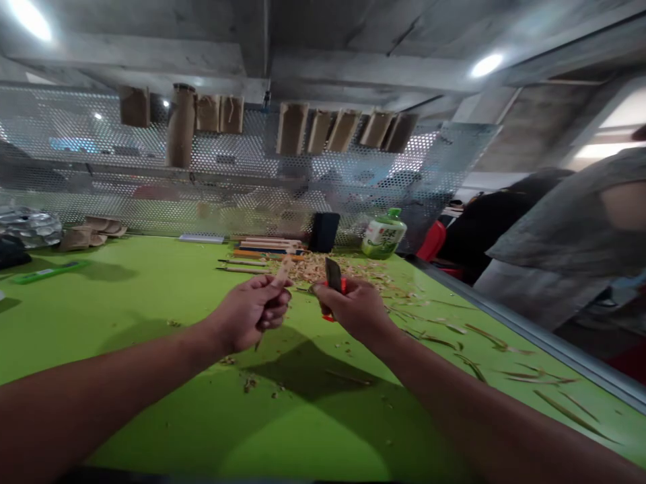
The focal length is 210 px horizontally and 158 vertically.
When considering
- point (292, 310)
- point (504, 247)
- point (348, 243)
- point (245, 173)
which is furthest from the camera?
point (245, 173)

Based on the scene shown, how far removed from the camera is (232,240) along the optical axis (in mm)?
667

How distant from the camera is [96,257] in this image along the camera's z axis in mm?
401

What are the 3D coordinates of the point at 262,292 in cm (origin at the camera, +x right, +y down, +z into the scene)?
(-7.3, 8.4, 25.7)

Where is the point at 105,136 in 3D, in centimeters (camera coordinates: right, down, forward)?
(-653.1, -442.1, 493.4)

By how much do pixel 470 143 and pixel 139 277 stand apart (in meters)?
0.948

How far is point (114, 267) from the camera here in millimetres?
377

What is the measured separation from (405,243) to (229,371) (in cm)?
80.3

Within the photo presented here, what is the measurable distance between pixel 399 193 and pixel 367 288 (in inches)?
22.57

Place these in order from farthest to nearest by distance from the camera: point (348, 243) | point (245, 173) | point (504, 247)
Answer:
point (245, 173), point (504, 247), point (348, 243)

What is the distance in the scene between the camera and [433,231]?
5.637 ft

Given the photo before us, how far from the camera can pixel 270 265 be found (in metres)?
0.571

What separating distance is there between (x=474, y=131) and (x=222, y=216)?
2.650ft

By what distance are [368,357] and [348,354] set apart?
0.093 feet

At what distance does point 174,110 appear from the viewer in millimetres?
430

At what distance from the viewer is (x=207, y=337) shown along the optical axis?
200mm

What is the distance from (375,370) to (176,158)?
0.686 m

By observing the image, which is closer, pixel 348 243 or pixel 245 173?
pixel 348 243

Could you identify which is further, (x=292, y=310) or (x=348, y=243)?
(x=348, y=243)

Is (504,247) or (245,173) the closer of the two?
(504,247)

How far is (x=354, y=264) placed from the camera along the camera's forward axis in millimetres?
702

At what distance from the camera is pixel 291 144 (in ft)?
1.876

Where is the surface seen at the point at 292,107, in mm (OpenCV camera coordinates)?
(-73, -431, 530)
